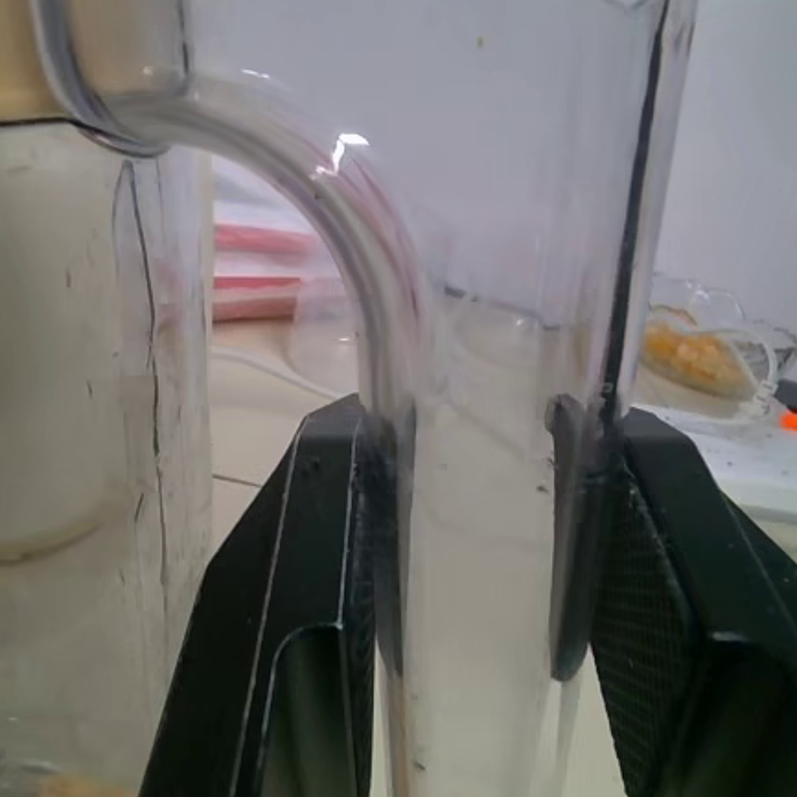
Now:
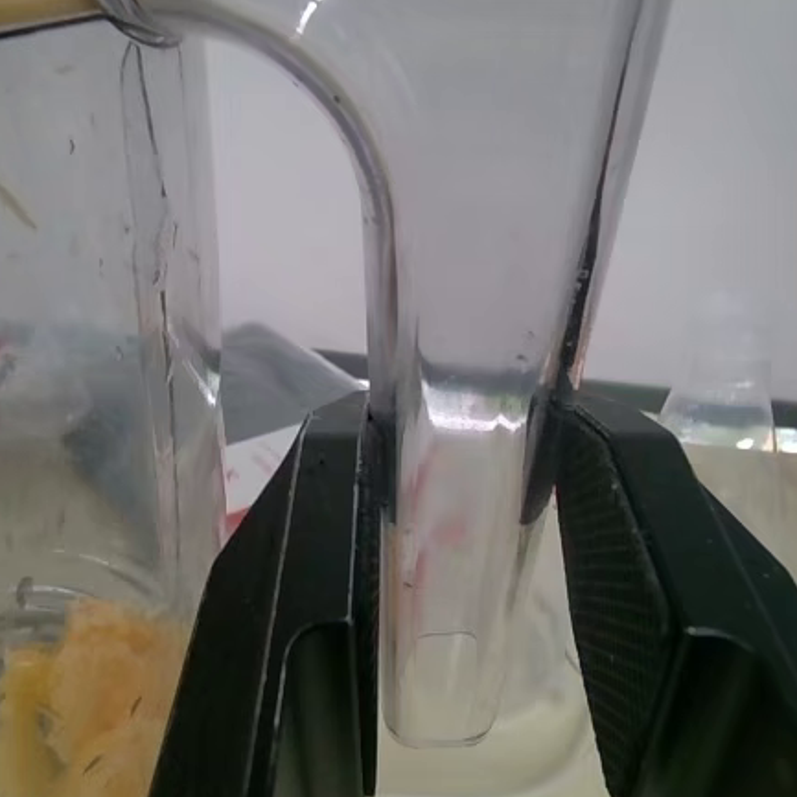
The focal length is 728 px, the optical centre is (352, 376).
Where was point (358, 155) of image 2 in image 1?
moved
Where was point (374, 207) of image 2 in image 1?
moved
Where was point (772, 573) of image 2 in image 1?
on the gripper
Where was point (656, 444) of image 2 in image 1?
on the gripper
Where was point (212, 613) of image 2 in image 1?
on the gripper
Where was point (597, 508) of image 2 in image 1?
on the gripper
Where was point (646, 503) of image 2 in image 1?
on the gripper
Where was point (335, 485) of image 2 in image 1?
on the gripper
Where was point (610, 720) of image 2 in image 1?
on the gripper
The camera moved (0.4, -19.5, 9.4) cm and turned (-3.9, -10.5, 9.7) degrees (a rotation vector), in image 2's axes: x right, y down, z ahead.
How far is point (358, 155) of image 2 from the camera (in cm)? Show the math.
Same point in image 1: it moved, so can't triangulate
Estimated depth ≈ 7.3 cm
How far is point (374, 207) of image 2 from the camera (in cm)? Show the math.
Same point in image 1: it moved, so can't triangulate
Estimated depth ≈ 7.6 cm
